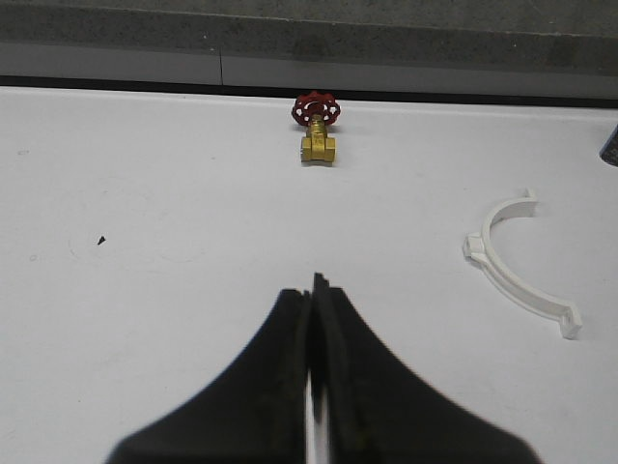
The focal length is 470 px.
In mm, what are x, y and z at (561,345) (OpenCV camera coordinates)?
(189, 101, 359)

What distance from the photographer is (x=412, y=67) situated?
0.553 metres

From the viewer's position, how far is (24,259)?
0.379 m

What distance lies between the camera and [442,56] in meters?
0.535

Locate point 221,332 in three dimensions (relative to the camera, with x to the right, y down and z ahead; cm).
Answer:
(-6.5, 8.9, 34.7)

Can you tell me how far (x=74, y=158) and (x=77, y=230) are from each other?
100mm

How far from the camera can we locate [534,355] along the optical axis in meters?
0.352

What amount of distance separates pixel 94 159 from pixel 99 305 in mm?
174

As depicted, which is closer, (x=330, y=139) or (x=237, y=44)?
(x=330, y=139)

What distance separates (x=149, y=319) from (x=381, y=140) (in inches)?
12.10

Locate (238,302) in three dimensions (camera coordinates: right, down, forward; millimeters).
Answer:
(-55, 71, 366)

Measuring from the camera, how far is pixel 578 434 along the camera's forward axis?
0.313 metres

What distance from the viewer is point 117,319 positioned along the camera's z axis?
1.144 feet

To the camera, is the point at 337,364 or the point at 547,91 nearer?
the point at 337,364

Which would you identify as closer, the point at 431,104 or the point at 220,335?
the point at 220,335

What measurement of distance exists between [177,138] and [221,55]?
0.110m

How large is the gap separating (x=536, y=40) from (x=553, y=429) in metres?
0.396

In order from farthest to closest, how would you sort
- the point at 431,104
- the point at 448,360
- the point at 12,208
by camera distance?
the point at 431,104 > the point at 12,208 > the point at 448,360

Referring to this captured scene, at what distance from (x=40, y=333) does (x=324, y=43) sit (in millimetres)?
387

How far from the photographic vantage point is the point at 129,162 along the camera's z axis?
47.0cm

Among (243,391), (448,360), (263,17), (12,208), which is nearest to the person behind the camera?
(243,391)

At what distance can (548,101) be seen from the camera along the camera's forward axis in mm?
598

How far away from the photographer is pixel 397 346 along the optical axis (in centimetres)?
35.0
